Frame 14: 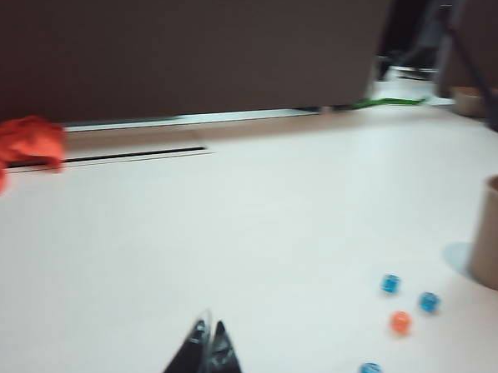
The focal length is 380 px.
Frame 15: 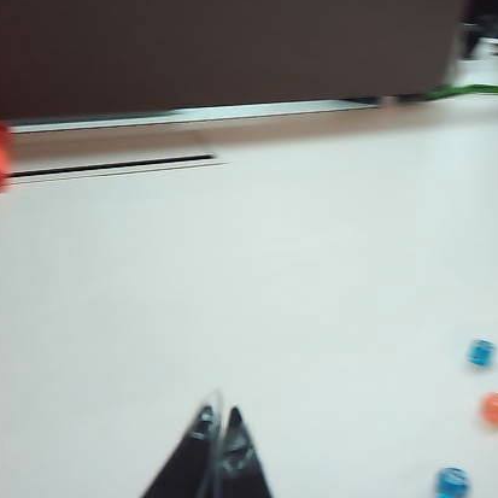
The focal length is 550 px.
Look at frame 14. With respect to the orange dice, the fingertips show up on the left side of the frame.
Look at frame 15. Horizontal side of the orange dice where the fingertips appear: left
